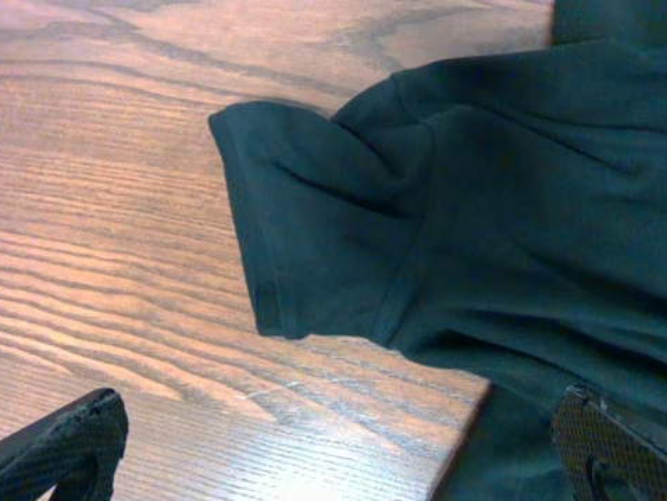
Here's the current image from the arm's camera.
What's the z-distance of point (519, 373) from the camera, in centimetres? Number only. 25.2
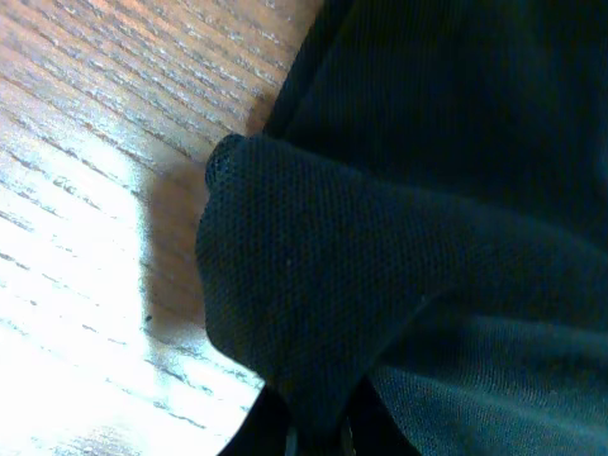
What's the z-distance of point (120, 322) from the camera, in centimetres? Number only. 9.2
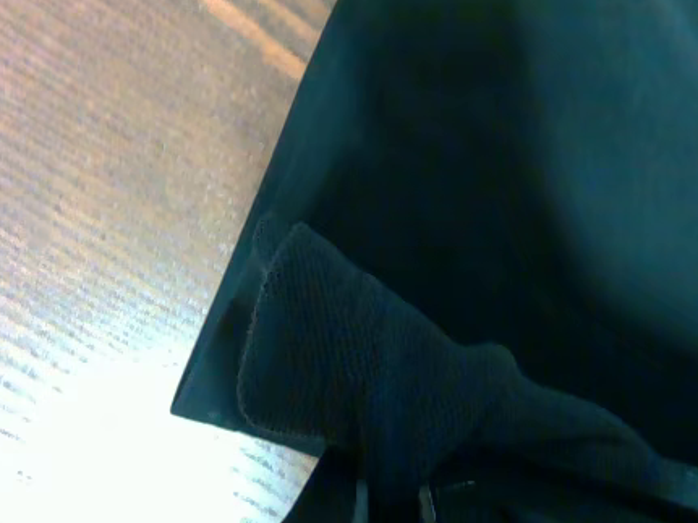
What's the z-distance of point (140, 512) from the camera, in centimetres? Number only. 17.1
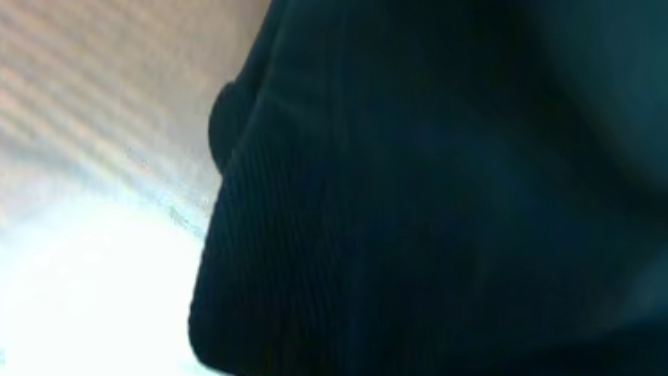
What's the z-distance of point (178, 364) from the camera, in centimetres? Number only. 21.2
